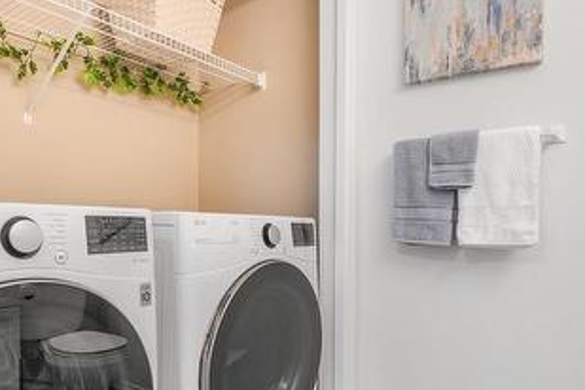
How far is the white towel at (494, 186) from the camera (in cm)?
133.6
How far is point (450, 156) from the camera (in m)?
1.402
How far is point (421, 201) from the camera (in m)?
1.479
